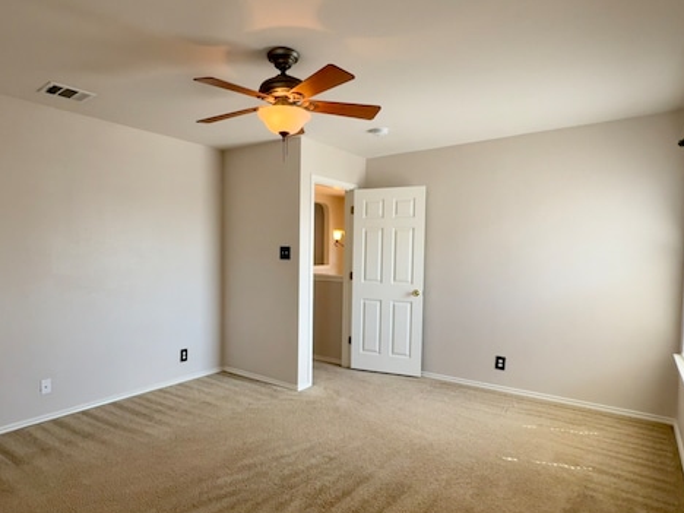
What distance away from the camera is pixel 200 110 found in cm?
335

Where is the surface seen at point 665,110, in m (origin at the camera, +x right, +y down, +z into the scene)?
(2.45, -1.12, 3.71)

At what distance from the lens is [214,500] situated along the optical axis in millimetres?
2334

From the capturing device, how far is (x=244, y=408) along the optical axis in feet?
12.2

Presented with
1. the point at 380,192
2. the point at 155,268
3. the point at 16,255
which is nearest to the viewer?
the point at 16,255

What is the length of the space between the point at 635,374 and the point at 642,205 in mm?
1379

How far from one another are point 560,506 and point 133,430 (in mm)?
2804

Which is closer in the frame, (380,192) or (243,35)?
(243,35)

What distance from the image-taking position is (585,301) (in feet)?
13.4

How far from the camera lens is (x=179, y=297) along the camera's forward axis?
170 inches

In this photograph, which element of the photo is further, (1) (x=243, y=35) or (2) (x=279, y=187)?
(2) (x=279, y=187)

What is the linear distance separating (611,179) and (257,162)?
124 inches

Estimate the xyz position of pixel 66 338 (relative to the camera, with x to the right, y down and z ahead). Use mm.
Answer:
(-2255, 670, 3378)

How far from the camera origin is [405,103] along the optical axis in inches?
130

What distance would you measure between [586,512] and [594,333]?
1.91m

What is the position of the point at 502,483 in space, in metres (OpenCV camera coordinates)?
(0.93, 1.34, 2.72)

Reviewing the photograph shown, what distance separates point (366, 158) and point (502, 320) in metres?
2.27

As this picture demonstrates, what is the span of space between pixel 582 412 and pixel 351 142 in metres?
3.15

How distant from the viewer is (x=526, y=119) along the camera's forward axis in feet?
12.6

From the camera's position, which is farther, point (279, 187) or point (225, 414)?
point (279, 187)

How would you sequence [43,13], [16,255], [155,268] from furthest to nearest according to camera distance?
[155,268] → [16,255] → [43,13]

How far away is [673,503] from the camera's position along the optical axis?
261 cm

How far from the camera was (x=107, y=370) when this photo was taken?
12.1 feet
